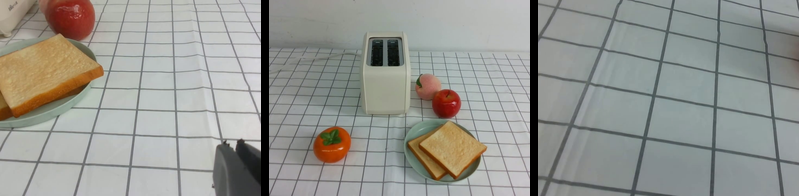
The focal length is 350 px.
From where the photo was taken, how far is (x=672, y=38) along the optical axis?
30.3cm

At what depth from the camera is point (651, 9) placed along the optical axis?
0.325 metres

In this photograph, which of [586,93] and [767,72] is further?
[767,72]

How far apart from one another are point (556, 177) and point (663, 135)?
67 mm

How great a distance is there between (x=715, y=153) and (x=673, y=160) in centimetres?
2.8

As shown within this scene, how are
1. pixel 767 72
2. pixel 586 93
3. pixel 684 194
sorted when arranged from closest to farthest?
pixel 684 194 < pixel 586 93 < pixel 767 72

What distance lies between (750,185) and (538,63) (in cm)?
16.3

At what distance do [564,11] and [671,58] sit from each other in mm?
95

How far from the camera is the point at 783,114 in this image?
265 mm

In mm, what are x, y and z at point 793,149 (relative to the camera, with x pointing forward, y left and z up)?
(243, -88, -36)

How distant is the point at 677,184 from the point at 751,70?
0.420 feet

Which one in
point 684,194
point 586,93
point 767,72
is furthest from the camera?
point 767,72

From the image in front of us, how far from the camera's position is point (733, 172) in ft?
0.728

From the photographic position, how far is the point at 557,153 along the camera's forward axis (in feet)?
0.695

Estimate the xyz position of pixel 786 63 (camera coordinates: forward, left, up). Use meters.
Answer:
(0.308, -0.106, 0.031)

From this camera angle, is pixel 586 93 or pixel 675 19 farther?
pixel 675 19

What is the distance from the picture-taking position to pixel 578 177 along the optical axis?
0.669ft

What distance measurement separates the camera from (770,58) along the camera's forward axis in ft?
1.012

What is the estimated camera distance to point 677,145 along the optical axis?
229mm

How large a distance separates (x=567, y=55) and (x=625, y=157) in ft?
0.313

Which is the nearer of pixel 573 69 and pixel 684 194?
pixel 684 194

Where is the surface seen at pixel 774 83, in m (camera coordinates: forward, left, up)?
(0.286, -0.087, 0.012)

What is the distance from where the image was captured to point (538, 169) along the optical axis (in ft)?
0.668
